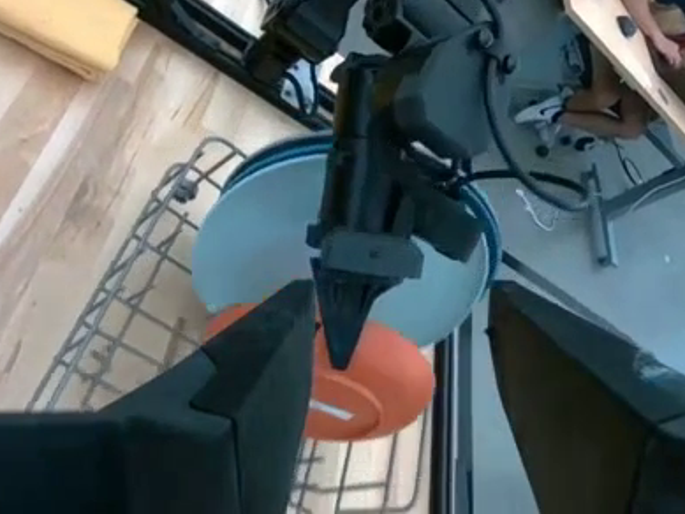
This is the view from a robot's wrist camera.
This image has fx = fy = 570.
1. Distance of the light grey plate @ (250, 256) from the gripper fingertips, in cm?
39.5cm
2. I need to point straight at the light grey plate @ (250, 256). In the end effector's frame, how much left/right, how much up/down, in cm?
9.6cm to the left, 16.3cm down
